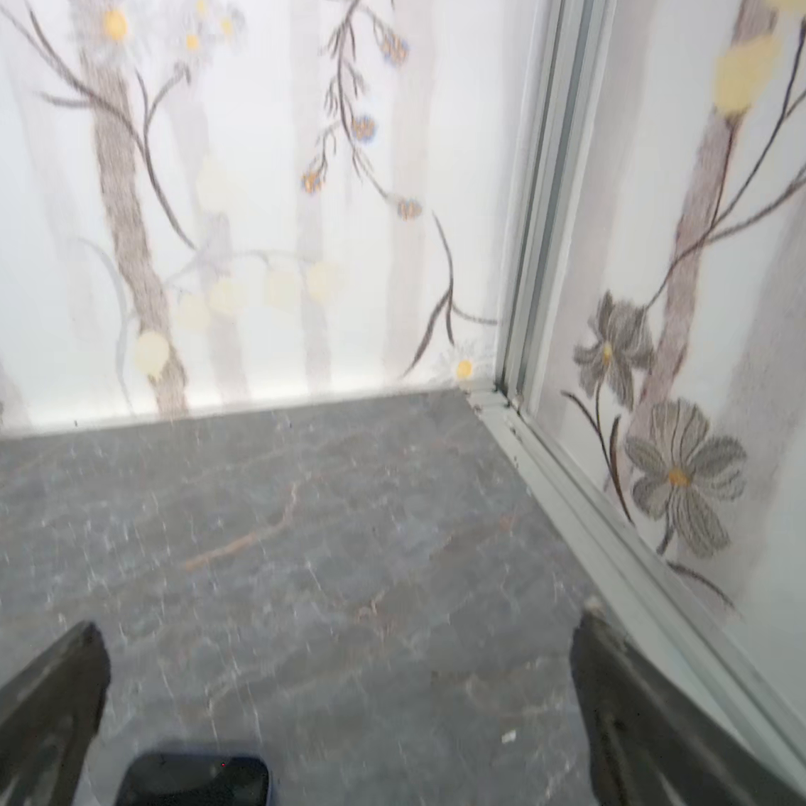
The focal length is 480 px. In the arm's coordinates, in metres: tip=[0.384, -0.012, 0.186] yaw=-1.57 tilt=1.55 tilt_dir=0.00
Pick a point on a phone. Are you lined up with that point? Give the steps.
Phone: at (172, 784)
Spot straight below the gripper: below the picture
Gap right in the picture ~ -0.081 m
Gap up in the picture ~ 0.054 m
Picture right, in the arm's axes = (cos(yaw), sin(yaw)) = (cos(-1.57), sin(-1.57)) = (0.001, -1.000)
Picture up, in the arm's axes = (-sin(yaw), cos(yaw)) = (1.000, 0.001)
Move = gap right * picture right + gap up * picture up = -0.081 * (0.001, -1.000) + 0.054 * (1.000, 0.001) = (0.054, 0.081) m
New position = tip + move = (0.384, -0.012) + (0.054, 0.081) = (0.438, 0.069) m
Length of the move = sqrt(0.054**2 + 0.081**2) = 0.097 m
Lined up (within 0.02 m)? 0.097 >= 0.02, so no
